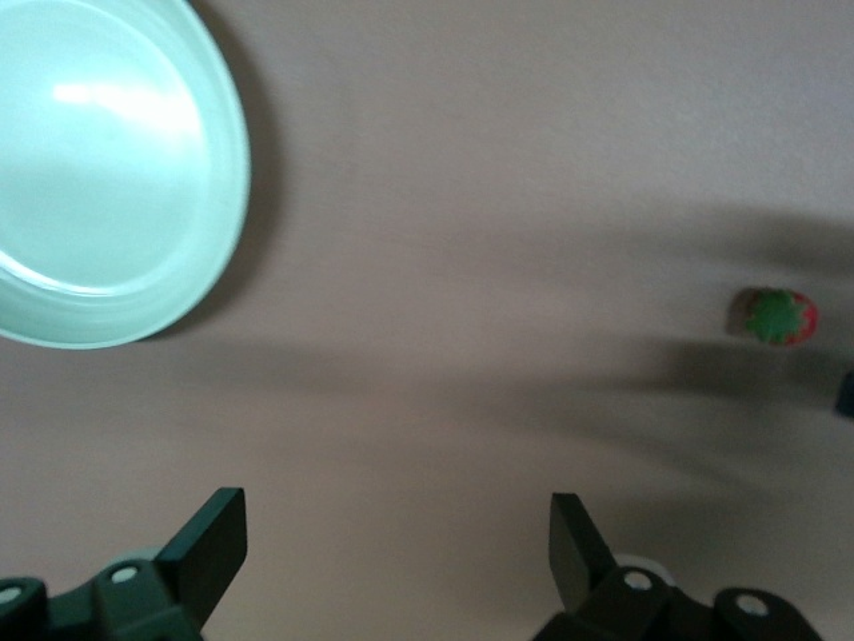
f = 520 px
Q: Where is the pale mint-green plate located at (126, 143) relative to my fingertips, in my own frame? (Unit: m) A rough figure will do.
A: 0.14 meters left, 0.15 meters up and 0.11 meters forward
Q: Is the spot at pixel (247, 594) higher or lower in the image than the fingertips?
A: lower
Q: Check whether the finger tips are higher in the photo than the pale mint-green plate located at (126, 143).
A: no
